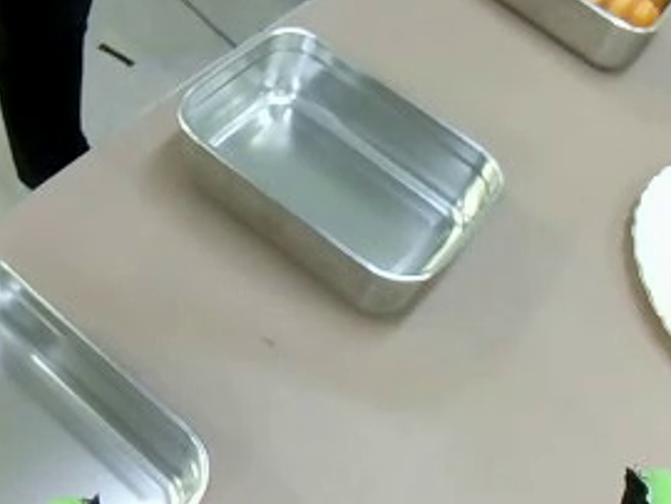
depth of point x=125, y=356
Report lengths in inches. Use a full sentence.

Point x=125, y=356 lies at roughly 18.9 in from the camera.

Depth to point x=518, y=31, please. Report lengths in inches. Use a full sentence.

Along the camera's viewing axis, point x=518, y=31 is 28.5 in out.

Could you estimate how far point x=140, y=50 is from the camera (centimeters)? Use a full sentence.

The estimated depth of point x=140, y=50 from the camera is 185.3 cm.

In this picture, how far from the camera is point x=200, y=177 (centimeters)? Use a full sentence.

Seen from the camera, point x=200, y=177 lies at a depth of 53.3 cm.

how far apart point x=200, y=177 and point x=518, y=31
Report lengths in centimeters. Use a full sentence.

The distance from point x=200, y=177 to point x=518, y=31 is 33.0 cm.

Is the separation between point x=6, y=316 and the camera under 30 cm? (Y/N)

N

